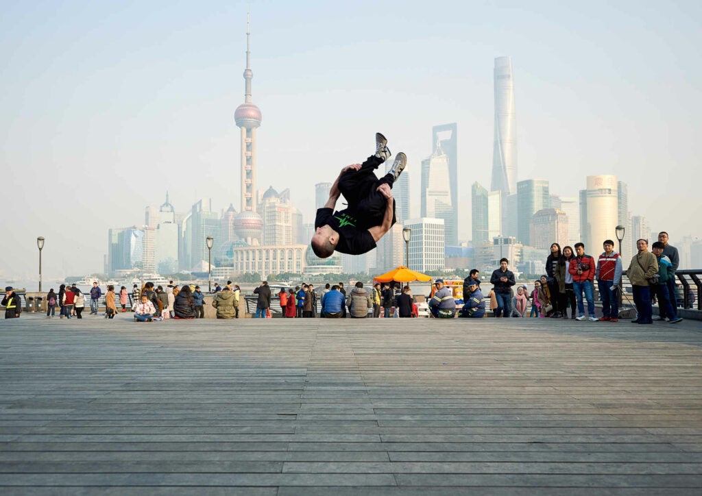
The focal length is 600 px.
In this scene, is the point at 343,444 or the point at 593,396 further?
the point at 593,396

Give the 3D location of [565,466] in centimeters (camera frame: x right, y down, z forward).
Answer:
(124, 126, 346)

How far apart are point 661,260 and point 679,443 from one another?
9784 millimetres

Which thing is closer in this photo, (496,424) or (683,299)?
(496,424)

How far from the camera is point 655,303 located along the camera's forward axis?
55.7 ft

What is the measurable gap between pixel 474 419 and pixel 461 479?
4.28 ft

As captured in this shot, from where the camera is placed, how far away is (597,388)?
5.67 metres

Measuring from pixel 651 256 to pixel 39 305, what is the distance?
3088cm

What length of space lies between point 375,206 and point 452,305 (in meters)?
6.48

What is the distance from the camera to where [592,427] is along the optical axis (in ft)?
14.1

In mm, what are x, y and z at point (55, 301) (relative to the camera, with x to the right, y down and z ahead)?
(-13123, 2393, 26578)

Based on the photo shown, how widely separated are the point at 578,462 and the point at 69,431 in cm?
337

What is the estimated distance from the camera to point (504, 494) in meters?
3.03

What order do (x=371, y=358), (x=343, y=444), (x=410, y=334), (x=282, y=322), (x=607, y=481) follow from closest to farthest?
(x=607, y=481) → (x=343, y=444) → (x=371, y=358) → (x=410, y=334) → (x=282, y=322)

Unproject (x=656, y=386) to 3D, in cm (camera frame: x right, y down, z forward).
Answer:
(295, 133, 577)

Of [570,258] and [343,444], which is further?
[570,258]

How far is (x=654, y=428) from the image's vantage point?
4.24 meters

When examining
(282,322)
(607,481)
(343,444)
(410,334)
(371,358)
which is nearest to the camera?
(607,481)

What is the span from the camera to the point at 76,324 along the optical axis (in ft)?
46.4

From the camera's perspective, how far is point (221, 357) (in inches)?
310

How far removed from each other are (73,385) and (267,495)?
12.3ft

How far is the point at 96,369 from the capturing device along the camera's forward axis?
22.7 ft

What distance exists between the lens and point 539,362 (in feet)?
24.1
